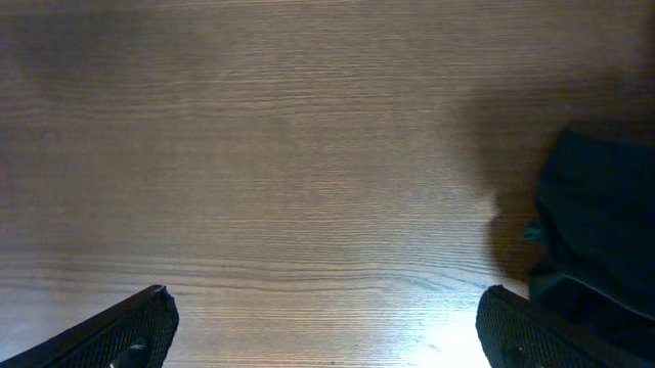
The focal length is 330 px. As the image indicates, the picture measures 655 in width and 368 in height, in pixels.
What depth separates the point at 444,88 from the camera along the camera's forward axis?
311mm

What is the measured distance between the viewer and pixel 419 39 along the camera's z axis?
0.311m

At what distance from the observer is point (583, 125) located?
1.012ft

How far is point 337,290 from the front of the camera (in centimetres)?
31.6

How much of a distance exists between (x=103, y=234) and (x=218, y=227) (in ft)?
0.374

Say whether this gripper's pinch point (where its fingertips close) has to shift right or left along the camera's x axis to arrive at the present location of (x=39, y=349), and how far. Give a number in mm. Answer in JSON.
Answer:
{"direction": "left", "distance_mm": 51}

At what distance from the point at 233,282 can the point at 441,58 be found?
29.0 centimetres

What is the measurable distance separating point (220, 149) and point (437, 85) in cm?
21.4

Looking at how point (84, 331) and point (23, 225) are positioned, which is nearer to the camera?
point (84, 331)

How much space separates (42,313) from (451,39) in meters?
0.478

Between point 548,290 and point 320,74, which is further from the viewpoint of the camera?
point 320,74

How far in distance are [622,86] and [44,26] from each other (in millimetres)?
554

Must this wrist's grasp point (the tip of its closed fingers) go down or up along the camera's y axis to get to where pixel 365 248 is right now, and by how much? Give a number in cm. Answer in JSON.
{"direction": "down", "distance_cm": 2.8}

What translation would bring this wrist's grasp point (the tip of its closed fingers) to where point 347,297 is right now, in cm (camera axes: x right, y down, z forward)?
(2.2, 7.5, 22.2)

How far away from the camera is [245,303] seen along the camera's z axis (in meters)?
0.319

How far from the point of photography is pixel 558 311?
254 mm

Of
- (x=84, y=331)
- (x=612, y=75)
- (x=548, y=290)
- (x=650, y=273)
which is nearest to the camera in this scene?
(x=84, y=331)

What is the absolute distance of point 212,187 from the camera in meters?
0.317

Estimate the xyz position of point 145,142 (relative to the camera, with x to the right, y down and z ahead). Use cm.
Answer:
(-17.2, -3.9, 31.8)

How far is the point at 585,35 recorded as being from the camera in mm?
308

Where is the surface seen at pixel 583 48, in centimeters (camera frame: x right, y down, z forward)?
(24.3, -12.6, 30.8)

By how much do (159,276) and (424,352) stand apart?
26.6cm

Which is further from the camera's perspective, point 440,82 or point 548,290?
point 440,82

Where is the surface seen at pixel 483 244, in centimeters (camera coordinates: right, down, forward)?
(15.0, 5.9, 31.2)

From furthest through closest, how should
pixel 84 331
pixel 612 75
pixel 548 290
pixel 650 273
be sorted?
pixel 612 75 → pixel 548 290 → pixel 650 273 → pixel 84 331

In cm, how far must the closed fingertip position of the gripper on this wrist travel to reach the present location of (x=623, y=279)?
21.1

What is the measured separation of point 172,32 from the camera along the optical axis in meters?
0.316
